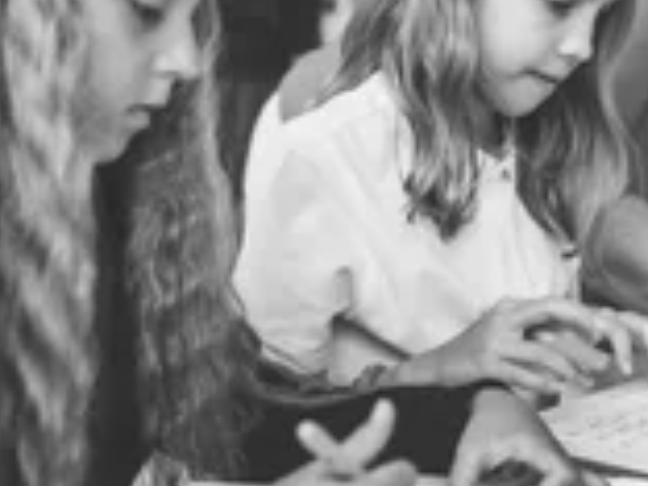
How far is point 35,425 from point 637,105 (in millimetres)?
938

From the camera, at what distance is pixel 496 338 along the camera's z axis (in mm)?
1241

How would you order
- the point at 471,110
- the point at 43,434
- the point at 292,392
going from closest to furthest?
1. the point at 43,434
2. the point at 292,392
3. the point at 471,110

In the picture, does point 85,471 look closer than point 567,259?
Yes

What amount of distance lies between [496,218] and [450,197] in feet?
0.27

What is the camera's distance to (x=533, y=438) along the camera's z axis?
1.03 meters

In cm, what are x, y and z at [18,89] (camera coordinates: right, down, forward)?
(-16, -8, 95)

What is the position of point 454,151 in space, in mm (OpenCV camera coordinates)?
(109, -76, 1446)

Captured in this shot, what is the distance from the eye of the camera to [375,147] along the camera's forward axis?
1.45 m

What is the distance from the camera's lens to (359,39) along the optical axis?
1.54 metres

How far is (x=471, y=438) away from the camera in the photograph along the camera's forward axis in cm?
104

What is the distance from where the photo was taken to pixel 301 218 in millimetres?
1441

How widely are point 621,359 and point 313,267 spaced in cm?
29

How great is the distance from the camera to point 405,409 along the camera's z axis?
112 cm

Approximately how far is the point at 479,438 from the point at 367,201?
43 cm

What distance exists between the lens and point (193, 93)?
1.18m

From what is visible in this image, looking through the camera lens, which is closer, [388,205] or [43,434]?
[43,434]

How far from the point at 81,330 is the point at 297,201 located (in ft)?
1.45

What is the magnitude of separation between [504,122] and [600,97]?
9 cm

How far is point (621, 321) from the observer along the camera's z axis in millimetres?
1266

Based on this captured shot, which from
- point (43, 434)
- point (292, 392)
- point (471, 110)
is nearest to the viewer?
point (43, 434)

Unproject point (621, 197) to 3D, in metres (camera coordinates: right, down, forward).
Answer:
(0.29, -0.04, 1.67)

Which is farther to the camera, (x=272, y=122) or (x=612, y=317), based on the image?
(x=272, y=122)
